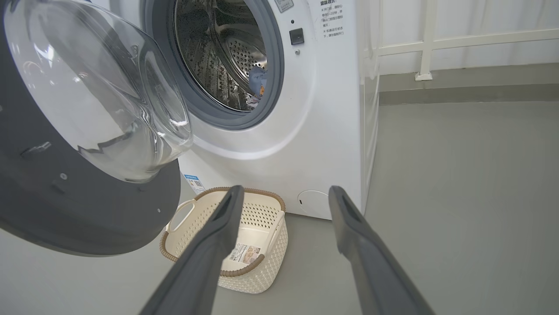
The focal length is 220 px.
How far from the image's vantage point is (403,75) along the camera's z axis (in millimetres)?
1007

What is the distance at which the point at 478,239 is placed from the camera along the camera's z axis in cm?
43.9

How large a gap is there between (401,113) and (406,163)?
341 mm

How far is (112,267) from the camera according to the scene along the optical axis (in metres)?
0.623

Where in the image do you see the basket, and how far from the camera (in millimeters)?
[262,258], 372 millimeters

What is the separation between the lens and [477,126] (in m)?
0.729

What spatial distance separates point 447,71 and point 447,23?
0.728 ft

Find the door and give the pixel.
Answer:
(65, 210)

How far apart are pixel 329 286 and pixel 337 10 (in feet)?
1.617

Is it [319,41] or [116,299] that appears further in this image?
[116,299]

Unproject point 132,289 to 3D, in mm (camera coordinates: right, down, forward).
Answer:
(-382, 353, 546)

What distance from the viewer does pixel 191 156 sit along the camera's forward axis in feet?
2.042

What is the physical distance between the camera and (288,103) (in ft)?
1.341

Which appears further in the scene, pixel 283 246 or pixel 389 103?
pixel 389 103

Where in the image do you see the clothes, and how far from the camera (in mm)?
(258, 82), 543 mm

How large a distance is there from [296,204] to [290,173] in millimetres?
114

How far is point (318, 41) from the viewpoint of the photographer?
0.307 meters

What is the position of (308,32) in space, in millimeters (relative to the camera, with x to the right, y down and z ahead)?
(45, -183, 318)

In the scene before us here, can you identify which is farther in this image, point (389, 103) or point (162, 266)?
point (389, 103)

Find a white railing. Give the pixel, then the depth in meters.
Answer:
(436,44), 0.852 meters

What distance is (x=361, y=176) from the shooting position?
0.432 m
